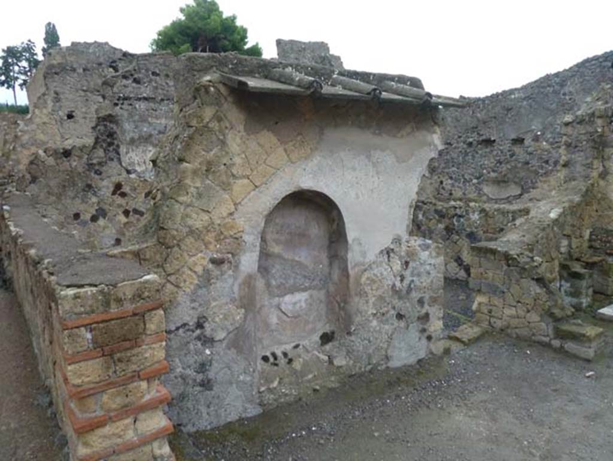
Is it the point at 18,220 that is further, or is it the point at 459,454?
the point at 18,220

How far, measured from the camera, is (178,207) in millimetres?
3236

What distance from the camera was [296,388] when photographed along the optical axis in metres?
4.02

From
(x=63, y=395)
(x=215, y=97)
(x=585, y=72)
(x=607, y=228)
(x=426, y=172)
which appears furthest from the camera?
(x=585, y=72)

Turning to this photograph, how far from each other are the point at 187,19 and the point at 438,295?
24.2 meters

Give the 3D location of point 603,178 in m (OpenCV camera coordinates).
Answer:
(5.22, -0.92, 7.90)

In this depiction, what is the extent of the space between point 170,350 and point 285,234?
54.7 inches

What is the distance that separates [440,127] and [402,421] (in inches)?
114

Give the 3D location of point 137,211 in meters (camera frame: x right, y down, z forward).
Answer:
(-2.95, -0.32, 7.84)

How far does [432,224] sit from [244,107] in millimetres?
7735

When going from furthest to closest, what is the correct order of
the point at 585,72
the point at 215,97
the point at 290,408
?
the point at 585,72, the point at 290,408, the point at 215,97

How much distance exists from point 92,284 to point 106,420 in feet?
2.26

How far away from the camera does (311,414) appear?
153 inches

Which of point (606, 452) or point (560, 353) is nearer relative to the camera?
point (606, 452)

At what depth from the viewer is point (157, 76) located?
9211 mm

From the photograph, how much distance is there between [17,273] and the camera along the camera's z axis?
5074mm

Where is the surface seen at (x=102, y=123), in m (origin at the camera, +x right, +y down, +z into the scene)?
(-3.69, -1.93, 8.10)

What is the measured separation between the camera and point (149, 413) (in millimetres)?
2428

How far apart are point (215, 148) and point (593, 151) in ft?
24.3

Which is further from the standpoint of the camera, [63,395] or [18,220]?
[18,220]

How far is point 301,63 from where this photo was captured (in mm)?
3738

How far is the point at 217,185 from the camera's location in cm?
336

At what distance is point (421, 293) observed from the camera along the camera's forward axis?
4680mm
